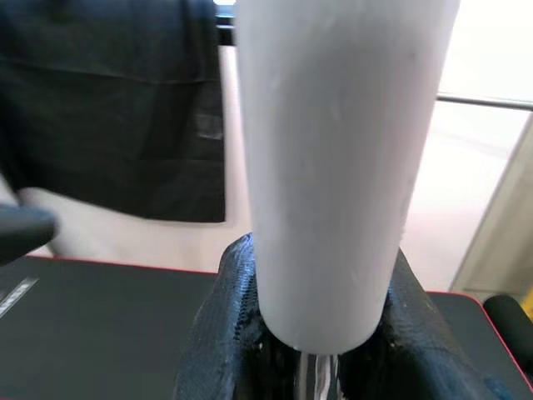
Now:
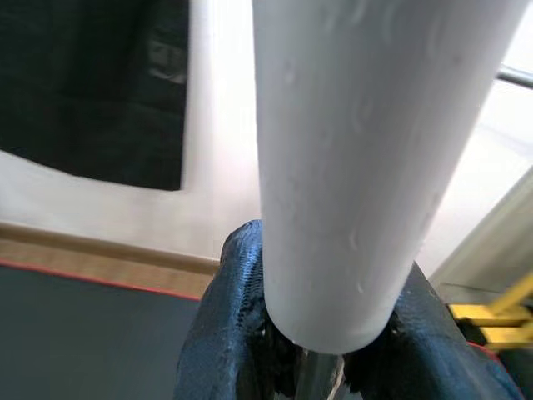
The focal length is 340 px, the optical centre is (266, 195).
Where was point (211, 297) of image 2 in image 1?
on the gripper
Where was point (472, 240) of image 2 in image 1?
[478, 239]
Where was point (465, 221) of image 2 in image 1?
[466, 221]
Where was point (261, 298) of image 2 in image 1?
on the gripper
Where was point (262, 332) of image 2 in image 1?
on the gripper
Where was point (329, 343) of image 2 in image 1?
on the gripper
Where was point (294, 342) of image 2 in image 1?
on the gripper
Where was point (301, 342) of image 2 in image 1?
on the gripper
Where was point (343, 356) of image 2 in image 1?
on the gripper
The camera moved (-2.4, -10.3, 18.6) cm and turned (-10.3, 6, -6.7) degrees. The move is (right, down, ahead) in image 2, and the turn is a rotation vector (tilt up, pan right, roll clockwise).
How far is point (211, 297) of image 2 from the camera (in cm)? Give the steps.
Match in image 1: it moves with the camera, so can't triangulate
Depth ≈ 6.6 cm
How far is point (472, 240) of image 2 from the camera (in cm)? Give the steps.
Match in image 1: (478, 239)
Lens distortion: small
Corrected for the turn = (478, 239) rotated by (10.3, -6, 6.7) degrees = (427, 198)
Parallax in x = 427 - 472 = -45 px
Pixels from centre = 427 - 266 = 161 px
Depth = (focal length * move right - pixels from centre * move ahead) / parallax = (340 * (-2.4) - 161 * 18.6) / (-45) = (-816 - 2994.6) / (-45) = -3810.6 / (-45) = 84.7 cm
